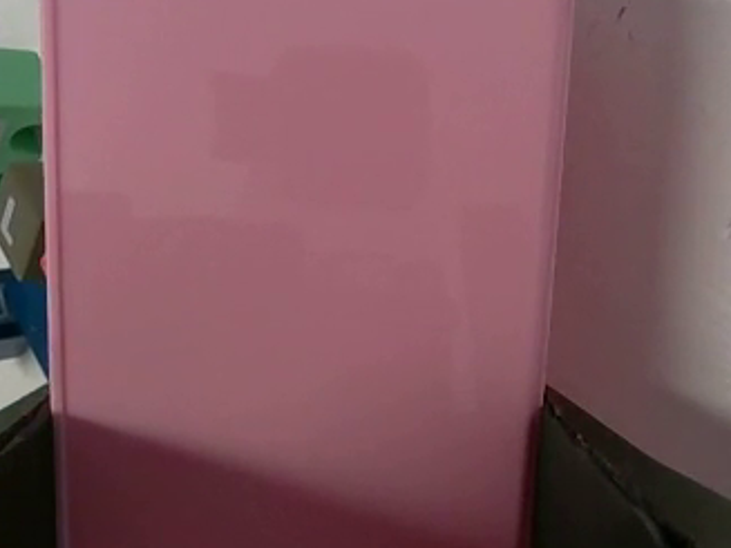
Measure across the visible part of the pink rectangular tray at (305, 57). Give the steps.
Actual span ≈ 6.7 cm
Opposite edges: (52, 335), (544, 335)
Span in the image = 544 - 52 = 492 px
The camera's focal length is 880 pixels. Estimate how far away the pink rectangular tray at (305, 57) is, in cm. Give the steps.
Distance from the camera = focal length × actual span / span in the image = 880 × 6.7 / 492 = 12.0 cm
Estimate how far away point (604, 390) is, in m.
0.172
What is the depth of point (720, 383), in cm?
15.4
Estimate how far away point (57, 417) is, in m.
0.125
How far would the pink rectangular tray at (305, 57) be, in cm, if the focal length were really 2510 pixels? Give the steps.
Distance from the camera = focal length × actual span / span in the image = 2510 × 6.7 / 492 = 34.2 cm
